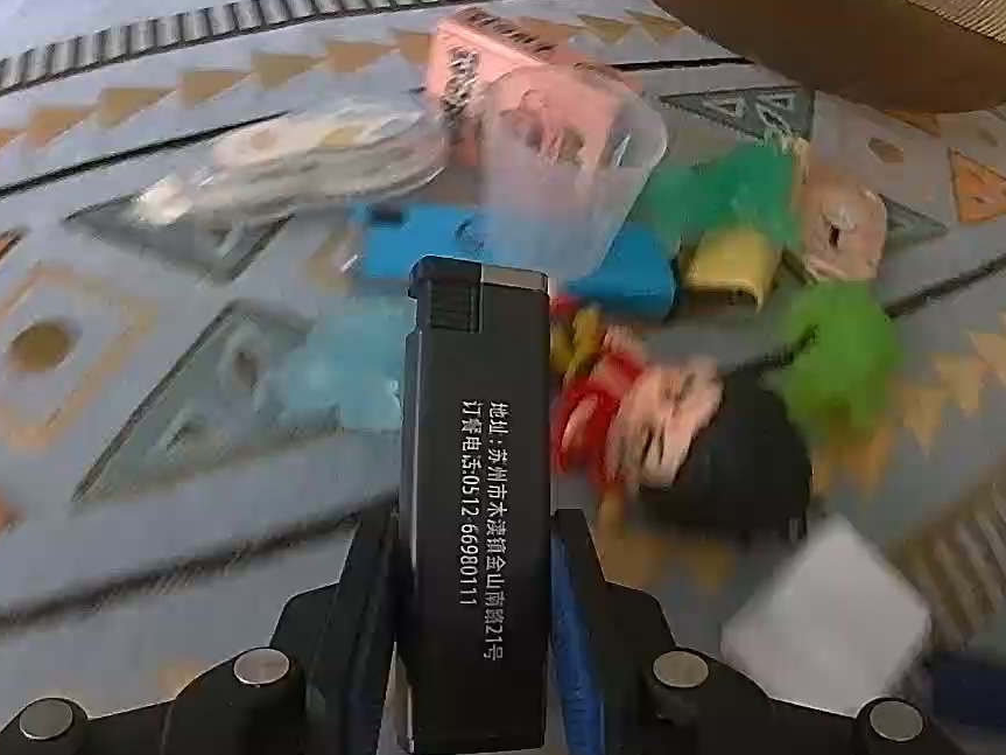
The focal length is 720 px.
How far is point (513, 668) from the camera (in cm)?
10.7
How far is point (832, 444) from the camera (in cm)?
15.9
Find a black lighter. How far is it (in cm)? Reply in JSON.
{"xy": [476, 491], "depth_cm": 11.1}
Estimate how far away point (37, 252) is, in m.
0.165
